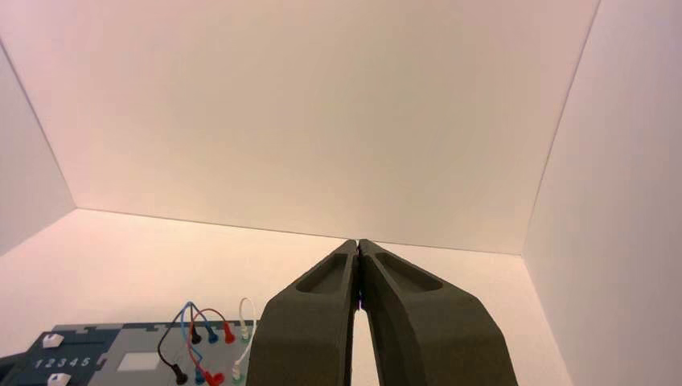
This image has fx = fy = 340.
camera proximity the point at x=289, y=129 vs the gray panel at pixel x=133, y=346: gray panel at pixel x=133, y=346
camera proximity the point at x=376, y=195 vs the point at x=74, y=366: point at x=74, y=366
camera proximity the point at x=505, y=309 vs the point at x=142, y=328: point at x=142, y=328
